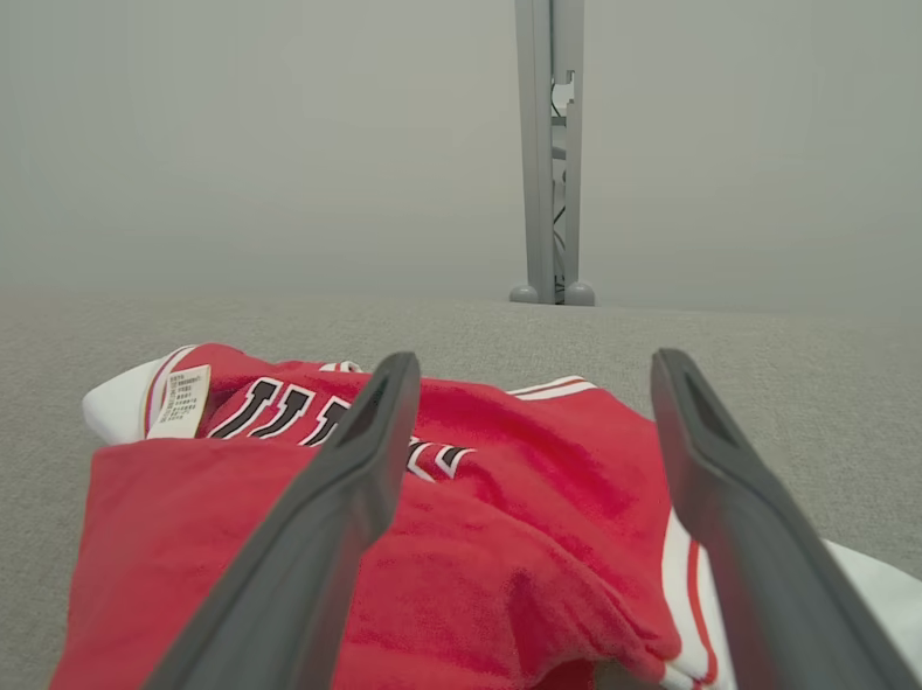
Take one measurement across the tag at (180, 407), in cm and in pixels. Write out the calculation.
Actual size: about 2.8 cm
Edges: (171, 437), (194, 368)
Size in pixels = sqrt((194 - 171)^2 + (437 - 368)^2) = 73 px
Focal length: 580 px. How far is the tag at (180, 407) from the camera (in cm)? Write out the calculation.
Distance from the camera = focal length * actual size / size in pixels = 580 * 2.8 / 73 = 22.2 cm
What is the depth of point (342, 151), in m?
0.718
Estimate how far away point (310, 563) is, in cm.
6.5
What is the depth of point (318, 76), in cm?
67.7
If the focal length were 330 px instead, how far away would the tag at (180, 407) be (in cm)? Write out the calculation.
Distance from the camera = focal length * actual size / size in pixels = 330 * 2.8 / 73 = 12.7 cm
